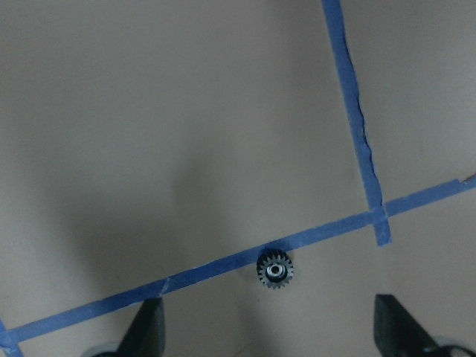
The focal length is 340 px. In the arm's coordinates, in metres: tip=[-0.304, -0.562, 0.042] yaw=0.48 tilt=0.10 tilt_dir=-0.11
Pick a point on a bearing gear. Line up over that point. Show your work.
Bearing gear: pixel (275, 268)
Going straight down, the gripper lands at: (253, 257)
Error right in the picture ≈ 0.014 m
Error up in the picture ≈ -0.006 m
Picture right, in the arm's axes = (cos(yaw), sin(yaw)) = (cos(0.48), sin(0.48)) = (0.887, 0.462)
Picture up, in the arm's axes = (-sin(yaw), cos(yaw)) = (-0.462, 0.887)
Move = error right * picture right + error up * picture up = 0.014 * (0.887, 0.462) + (-0.006) * (-0.462, 0.887) = (0.015, 0.001) m
Goal = tip + move = (-0.304, -0.562) + (0.015, 0.001) = (-0.289, -0.561) m
Length of the move = sqrt(0.015^2 + 0.001^2) = 0.015 m
Already lined up (within 0.02 m)? 0.015 < 0.02, so yes
